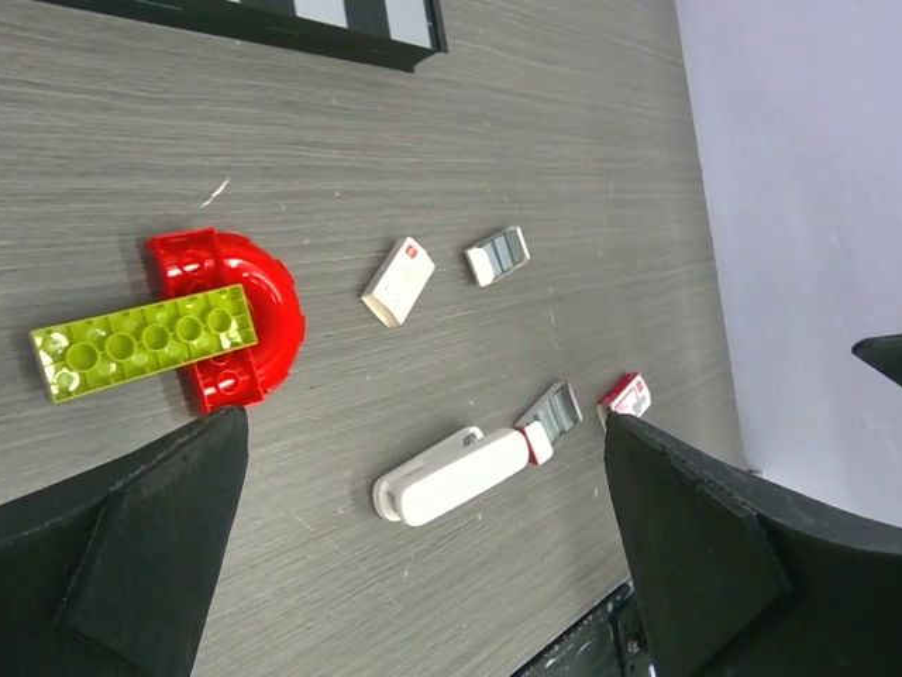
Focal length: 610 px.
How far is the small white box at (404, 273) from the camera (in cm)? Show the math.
Physical span ≈ 5.8 cm
Edge pixels: (377, 316), (422, 248)
Apparent span = √((422 - 377)² + (316 - 248)²) = 82 px
Distance from the camera = focal length × physical span / apparent span = 610 × 5.8 / 82 = 43.1 cm
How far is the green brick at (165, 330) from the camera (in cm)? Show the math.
Physical span ≈ 9.5 cm
Edge pixels: (41, 368), (246, 307)
Apparent span = √((246 - 41)² + (368 - 307)²) = 214 px
Distance from the camera = focal length × physical span / apparent span = 610 × 9.5 / 214 = 27.1 cm
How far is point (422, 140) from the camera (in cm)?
45.2
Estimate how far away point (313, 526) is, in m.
0.365
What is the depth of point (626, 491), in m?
0.127
